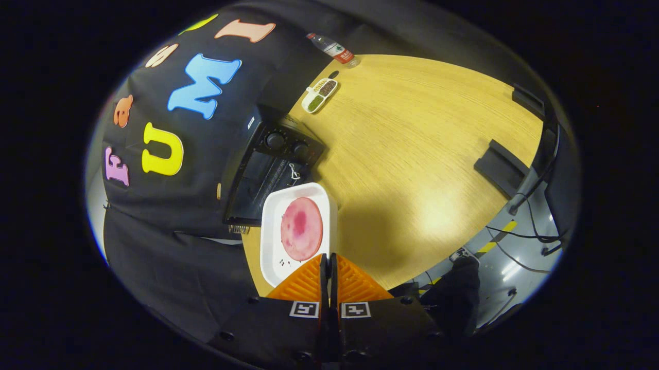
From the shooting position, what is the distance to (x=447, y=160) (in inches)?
8.11

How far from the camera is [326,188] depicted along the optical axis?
0.382 meters

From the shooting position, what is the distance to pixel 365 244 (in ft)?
0.901

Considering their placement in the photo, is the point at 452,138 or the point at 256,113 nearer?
the point at 452,138

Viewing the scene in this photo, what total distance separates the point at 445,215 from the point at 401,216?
72mm

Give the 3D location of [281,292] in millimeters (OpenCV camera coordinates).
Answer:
(-33, 75, 78)

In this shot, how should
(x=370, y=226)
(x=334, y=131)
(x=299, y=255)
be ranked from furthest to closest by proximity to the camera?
(x=334, y=131) → (x=370, y=226) → (x=299, y=255)

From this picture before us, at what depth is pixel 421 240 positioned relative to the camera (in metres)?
0.210

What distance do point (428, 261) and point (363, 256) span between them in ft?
0.388

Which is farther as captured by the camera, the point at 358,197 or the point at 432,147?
the point at 358,197

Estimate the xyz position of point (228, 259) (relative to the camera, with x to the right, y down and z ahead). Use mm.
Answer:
(-622, 488, 730)

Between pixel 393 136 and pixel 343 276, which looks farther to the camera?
pixel 393 136

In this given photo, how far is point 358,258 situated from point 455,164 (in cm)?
24.5

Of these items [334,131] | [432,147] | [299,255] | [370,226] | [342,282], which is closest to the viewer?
[342,282]

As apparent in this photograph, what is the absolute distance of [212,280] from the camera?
54.5 centimetres

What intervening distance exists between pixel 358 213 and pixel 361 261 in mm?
105

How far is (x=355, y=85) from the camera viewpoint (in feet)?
1.368

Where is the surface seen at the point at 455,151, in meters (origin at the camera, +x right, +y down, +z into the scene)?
(0.185, -0.063, 0.196)

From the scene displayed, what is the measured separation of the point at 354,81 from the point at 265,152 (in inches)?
15.21

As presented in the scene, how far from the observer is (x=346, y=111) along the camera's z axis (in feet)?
1.343

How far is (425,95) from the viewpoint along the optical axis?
24.6cm

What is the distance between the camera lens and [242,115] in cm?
58.6

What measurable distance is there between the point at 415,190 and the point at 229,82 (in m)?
0.806
